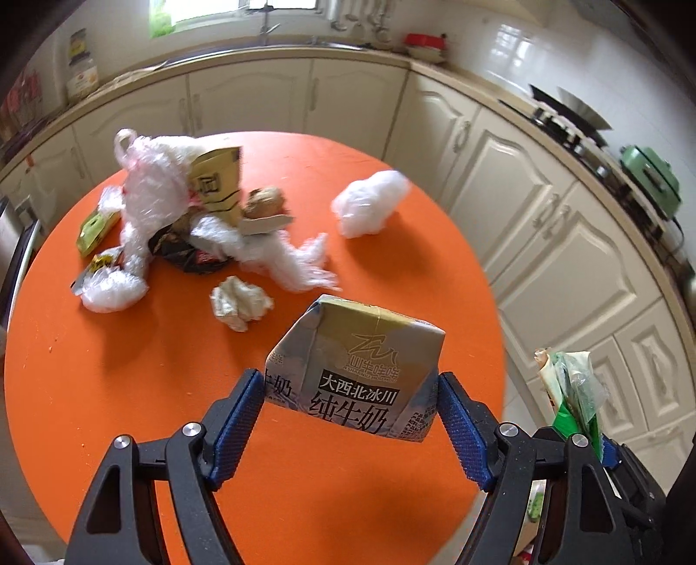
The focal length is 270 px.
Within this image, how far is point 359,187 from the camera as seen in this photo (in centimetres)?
22.9

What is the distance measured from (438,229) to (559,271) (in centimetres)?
77.3

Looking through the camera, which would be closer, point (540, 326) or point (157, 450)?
point (157, 450)

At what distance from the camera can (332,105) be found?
0.931m

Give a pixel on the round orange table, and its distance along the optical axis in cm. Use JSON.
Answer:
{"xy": [131, 391], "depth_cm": 15.3}

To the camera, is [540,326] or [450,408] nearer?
[450,408]

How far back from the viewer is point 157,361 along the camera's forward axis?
6.64 inches

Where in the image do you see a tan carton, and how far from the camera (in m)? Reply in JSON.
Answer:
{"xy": [218, 183], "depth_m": 0.184}

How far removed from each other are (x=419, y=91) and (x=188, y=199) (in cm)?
119.8

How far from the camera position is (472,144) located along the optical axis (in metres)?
0.849

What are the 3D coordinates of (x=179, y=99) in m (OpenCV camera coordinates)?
(-0.560, -0.678, 0.590)

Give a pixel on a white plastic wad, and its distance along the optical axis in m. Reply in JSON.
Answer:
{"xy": [370, 204], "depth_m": 0.229}

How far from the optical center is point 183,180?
0.175 metres

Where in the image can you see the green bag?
(570, 391)

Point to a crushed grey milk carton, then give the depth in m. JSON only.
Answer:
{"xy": [357, 370], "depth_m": 0.109}

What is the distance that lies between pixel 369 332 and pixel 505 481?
0.239 ft

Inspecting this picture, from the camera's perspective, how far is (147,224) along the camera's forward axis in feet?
0.580

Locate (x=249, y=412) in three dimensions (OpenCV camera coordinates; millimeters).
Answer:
(-38, 41, 95)

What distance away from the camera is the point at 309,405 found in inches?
4.45

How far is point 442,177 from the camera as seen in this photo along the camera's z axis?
3.504 ft

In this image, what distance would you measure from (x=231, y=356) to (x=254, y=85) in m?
0.988

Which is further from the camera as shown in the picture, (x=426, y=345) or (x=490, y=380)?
(x=490, y=380)
